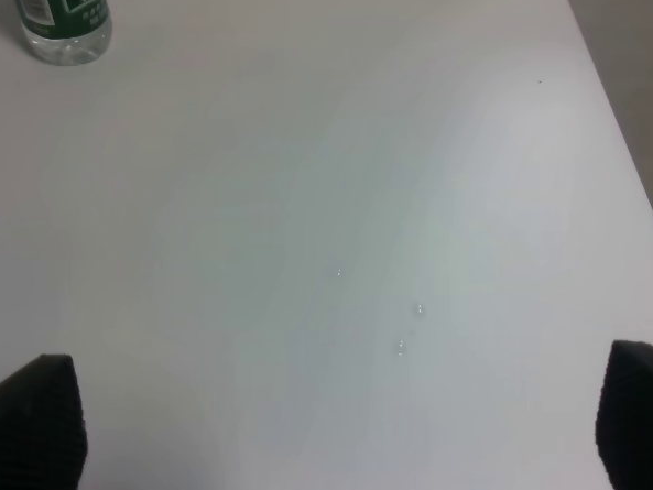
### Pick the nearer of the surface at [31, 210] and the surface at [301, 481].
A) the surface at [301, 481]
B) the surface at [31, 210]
A)

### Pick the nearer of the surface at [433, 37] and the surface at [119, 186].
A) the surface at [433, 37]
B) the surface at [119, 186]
B)

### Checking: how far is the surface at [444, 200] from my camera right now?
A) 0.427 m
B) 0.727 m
A)

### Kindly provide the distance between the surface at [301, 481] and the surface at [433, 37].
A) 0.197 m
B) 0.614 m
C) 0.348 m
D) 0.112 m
C)

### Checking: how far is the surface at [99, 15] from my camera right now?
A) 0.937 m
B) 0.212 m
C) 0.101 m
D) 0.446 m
D)

